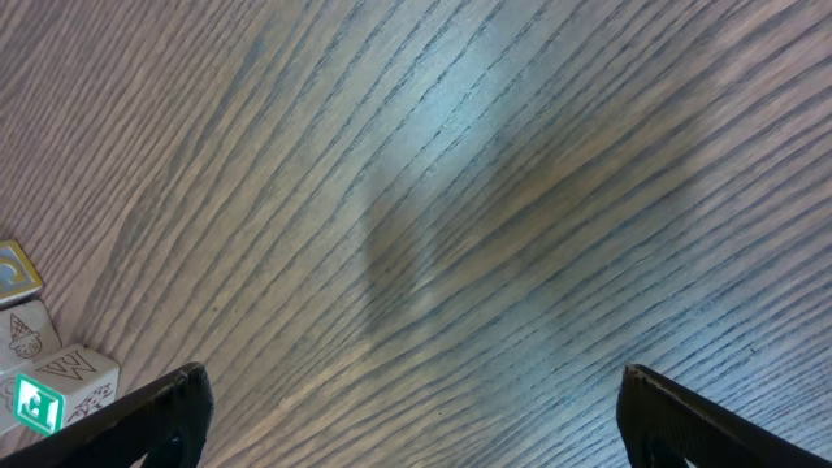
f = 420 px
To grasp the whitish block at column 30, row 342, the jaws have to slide left.
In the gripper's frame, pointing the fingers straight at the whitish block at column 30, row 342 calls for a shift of 20.6 centimetres to the left and 7.7 centimetres down.
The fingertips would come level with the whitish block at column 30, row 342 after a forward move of 10.7 centimetres.
